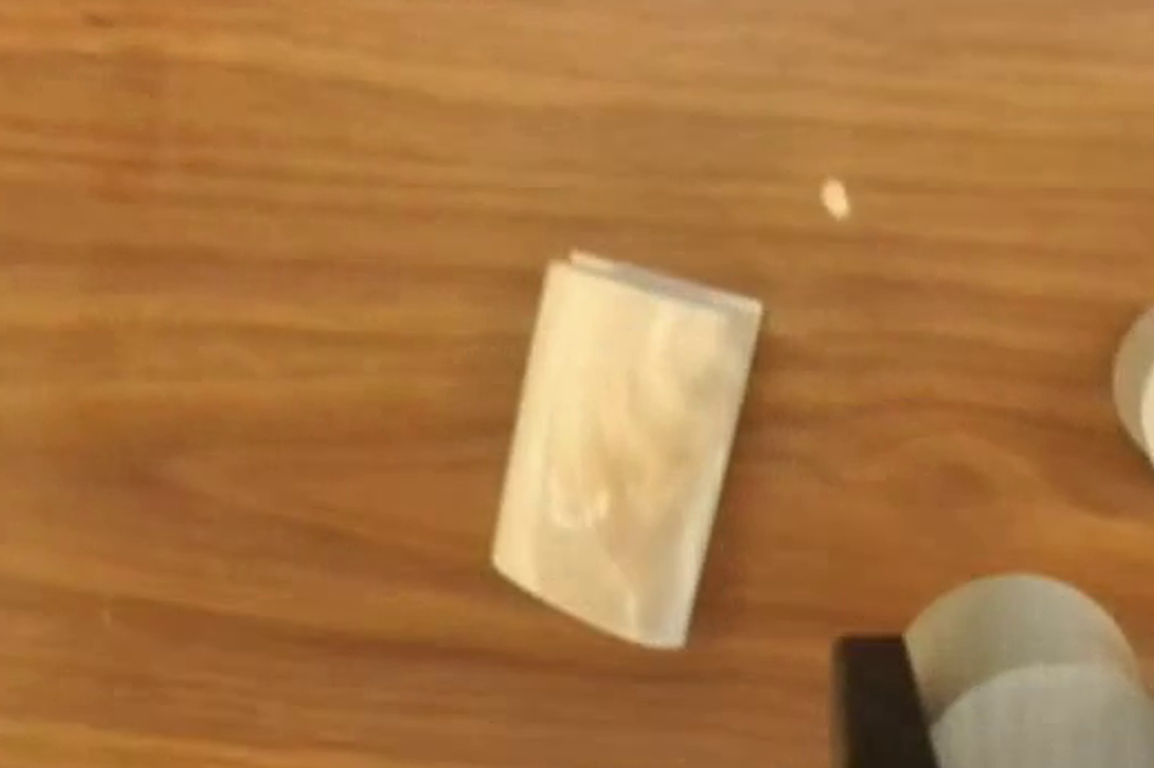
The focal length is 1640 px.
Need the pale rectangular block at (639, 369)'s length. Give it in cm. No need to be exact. 5 centimetres
